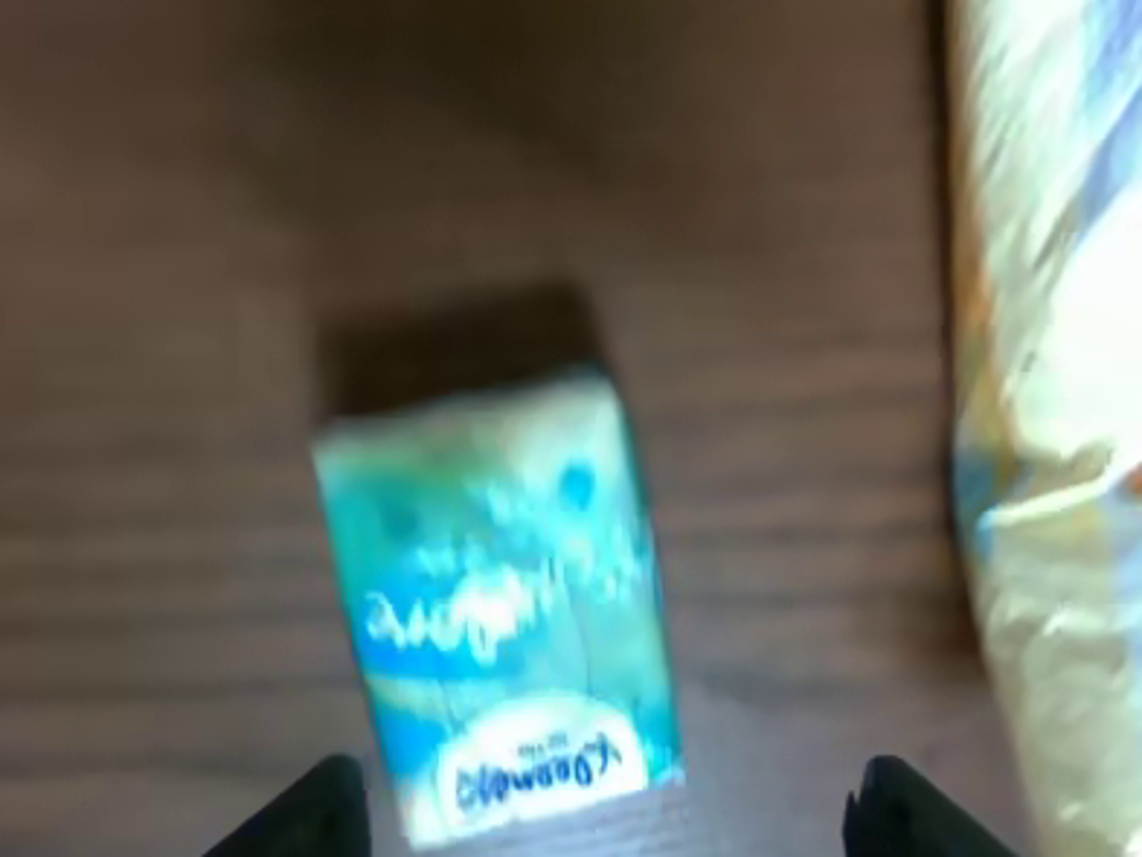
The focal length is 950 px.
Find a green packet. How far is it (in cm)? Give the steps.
Position in the image: (483, 486)
Endpoints: (462, 400), (547, 815)
Apparent size = √((547 − 462)² + (815 − 400)²) = 424 px
Real size ≈ 6.8 cm
Distance = focal length × real size / apparent size = 950 × 6.8 / 424 = 15.2 cm
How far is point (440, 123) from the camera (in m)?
0.169
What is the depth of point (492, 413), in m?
0.145
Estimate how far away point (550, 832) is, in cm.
19.8
